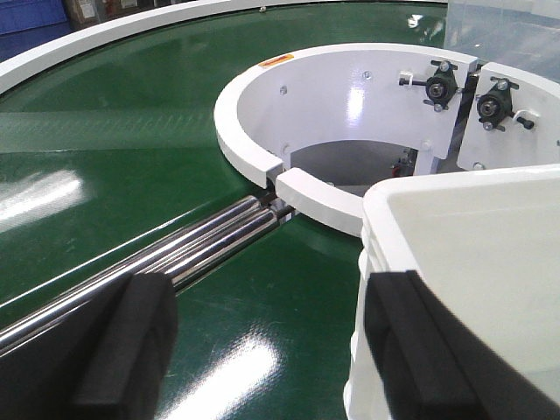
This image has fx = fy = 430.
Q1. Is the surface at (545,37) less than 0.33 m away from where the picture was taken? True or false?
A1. false

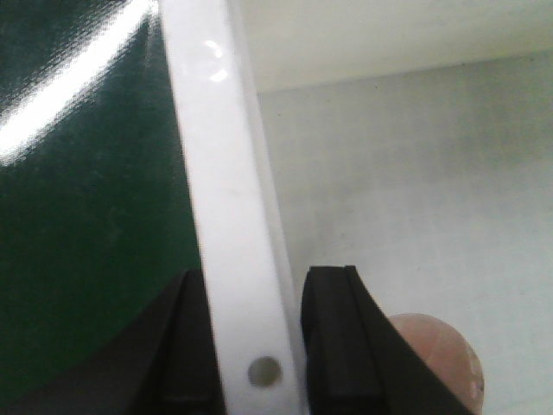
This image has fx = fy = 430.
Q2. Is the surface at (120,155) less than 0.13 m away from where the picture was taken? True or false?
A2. false

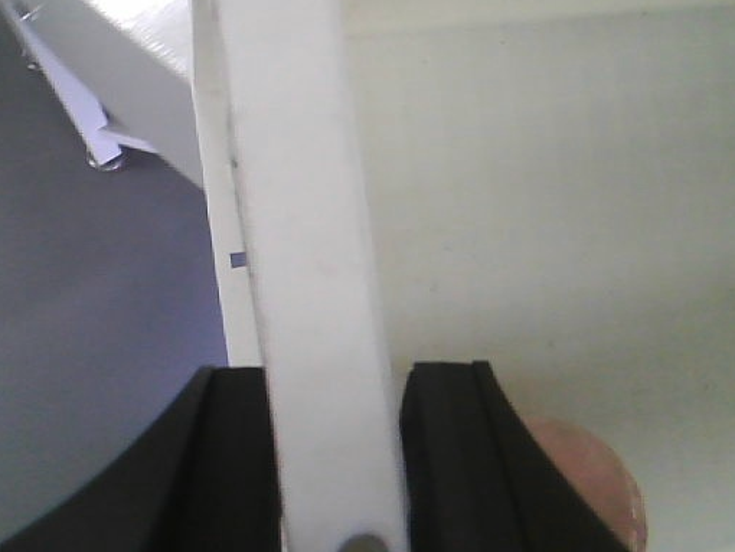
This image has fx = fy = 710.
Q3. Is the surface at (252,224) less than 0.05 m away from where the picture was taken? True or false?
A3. false

